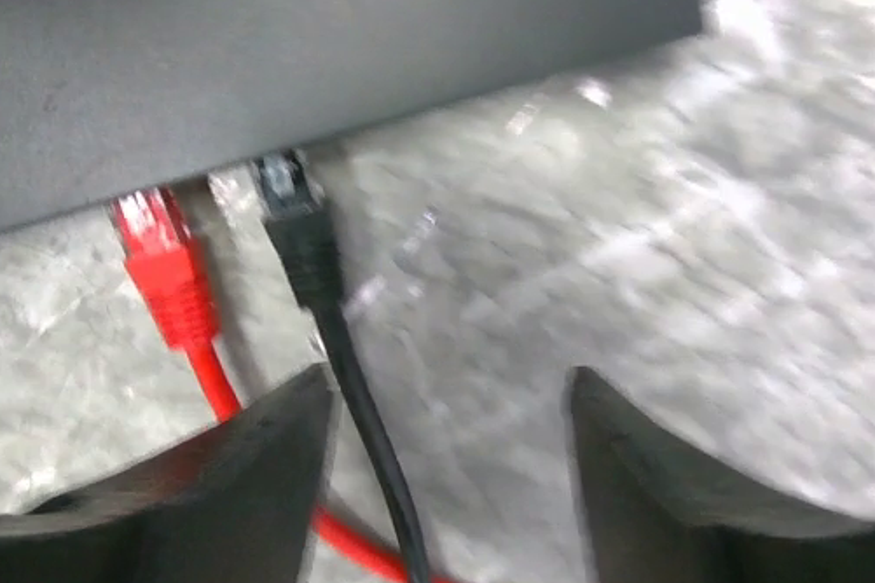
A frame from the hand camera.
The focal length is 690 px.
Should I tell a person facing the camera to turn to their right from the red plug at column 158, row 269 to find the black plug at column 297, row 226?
no
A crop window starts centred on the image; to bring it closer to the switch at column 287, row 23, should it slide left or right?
left
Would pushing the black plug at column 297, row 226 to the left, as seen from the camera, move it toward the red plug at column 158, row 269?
yes
